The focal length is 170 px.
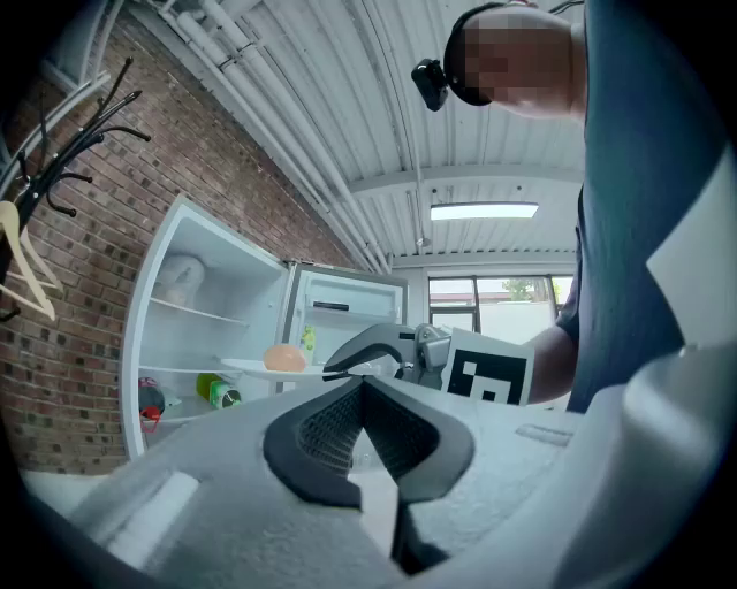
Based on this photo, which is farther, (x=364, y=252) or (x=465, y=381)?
(x=364, y=252)

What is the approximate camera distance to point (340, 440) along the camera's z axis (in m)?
0.076

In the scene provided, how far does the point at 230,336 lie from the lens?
2.226ft

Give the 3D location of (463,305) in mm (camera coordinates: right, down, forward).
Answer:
(1854, 246, 3129)

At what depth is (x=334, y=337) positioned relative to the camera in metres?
0.591

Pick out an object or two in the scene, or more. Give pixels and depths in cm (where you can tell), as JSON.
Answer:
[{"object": "egg", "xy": [285, 358], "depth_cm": 18.7}, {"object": "plate", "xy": [259, 369]}]

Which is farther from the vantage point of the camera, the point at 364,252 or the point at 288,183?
the point at 364,252

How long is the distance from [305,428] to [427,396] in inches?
2.31

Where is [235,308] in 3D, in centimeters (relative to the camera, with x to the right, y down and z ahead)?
(-63.2, 7.7, 71.0)

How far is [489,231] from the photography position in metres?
2.345

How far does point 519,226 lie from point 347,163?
103.94 inches

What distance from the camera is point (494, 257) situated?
2769 millimetres

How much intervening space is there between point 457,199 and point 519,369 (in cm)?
234.0

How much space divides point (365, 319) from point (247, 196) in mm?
1223

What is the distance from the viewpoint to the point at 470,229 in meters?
2.365

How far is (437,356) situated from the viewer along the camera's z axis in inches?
5.26

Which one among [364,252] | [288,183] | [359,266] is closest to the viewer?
[288,183]

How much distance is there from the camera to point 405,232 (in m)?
2.653
